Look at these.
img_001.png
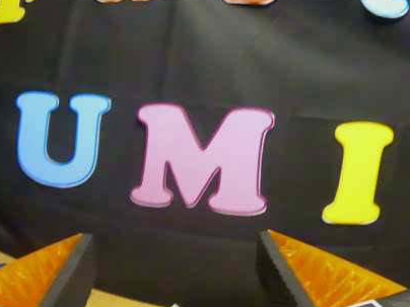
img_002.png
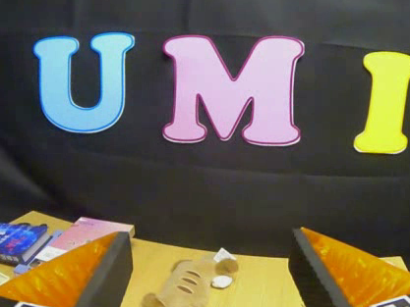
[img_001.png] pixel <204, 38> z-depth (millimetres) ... 805
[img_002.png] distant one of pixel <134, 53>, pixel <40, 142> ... pixel <40, 142>
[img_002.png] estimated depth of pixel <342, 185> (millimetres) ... 823
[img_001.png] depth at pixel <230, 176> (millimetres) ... 829
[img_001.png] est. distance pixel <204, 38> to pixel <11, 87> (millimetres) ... 653
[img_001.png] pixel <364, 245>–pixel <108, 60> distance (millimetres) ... 912
